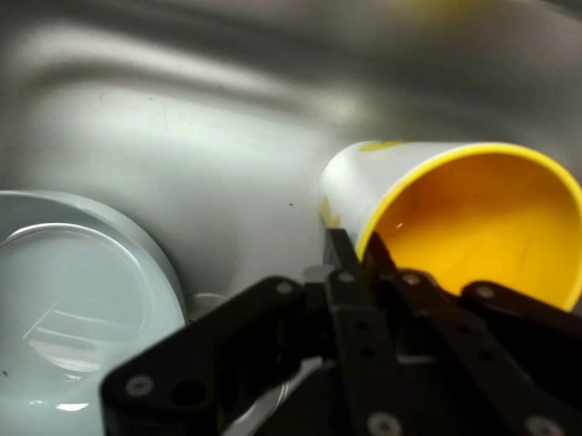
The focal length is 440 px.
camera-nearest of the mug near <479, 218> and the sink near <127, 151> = mug
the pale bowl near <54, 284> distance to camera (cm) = 28.7
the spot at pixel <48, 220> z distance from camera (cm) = 28.0
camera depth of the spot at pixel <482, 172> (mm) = 191
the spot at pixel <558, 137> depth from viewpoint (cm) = 28.1
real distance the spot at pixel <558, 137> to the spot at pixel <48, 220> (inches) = 12.7
